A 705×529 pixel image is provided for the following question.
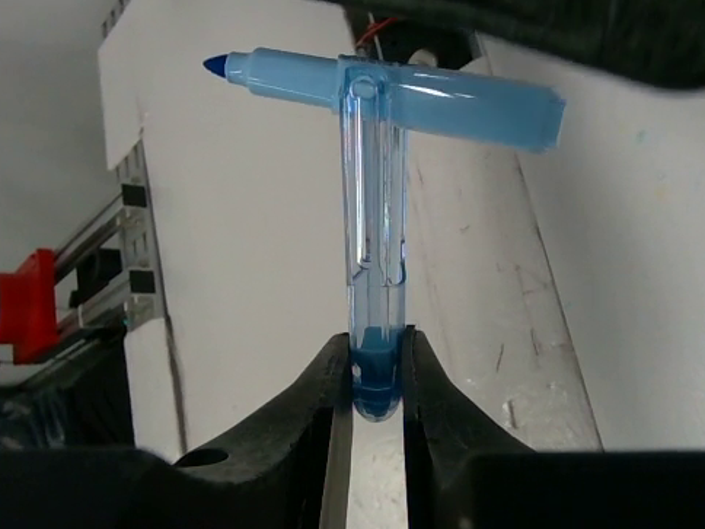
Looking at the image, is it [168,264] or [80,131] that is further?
[80,131]

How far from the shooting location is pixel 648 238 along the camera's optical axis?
0.974 feet

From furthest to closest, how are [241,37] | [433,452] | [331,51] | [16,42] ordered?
[16,42]
[241,37]
[331,51]
[433,452]

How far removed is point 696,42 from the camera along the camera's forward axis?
5.1 cm

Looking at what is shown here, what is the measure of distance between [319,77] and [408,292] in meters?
0.305

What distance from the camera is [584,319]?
0.322 meters

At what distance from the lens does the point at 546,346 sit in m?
0.338

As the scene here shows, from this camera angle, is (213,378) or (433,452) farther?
(213,378)

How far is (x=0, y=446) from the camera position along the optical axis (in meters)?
0.923

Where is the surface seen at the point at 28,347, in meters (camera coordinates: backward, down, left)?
(-0.836, 0.116, 0.451)

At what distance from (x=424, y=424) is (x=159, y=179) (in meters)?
0.683

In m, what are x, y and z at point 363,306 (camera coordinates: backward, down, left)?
(-0.134, 0.010, -0.003)

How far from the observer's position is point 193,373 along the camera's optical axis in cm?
64.1

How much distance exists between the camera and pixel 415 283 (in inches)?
16.37

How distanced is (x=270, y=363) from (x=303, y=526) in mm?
482

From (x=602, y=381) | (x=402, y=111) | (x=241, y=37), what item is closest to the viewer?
(x=402, y=111)

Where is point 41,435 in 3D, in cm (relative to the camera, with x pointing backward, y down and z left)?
(-95.0, 27.1, 49.3)

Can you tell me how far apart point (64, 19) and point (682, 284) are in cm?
88.7

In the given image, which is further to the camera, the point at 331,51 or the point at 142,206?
the point at 142,206

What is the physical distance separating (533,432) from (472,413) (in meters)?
0.282

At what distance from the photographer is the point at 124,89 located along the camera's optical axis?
0.784m

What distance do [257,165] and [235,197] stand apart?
4.6 centimetres

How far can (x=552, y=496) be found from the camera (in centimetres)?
3.1
